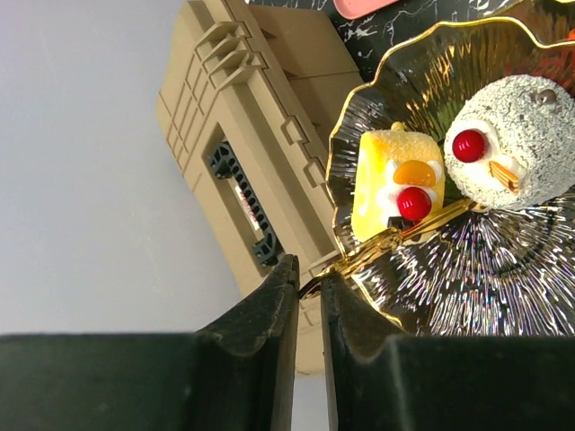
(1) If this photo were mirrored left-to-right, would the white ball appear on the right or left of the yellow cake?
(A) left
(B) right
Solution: A
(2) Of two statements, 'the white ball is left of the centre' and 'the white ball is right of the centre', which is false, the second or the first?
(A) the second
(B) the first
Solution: B
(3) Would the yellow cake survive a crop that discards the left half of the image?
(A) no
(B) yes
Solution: B
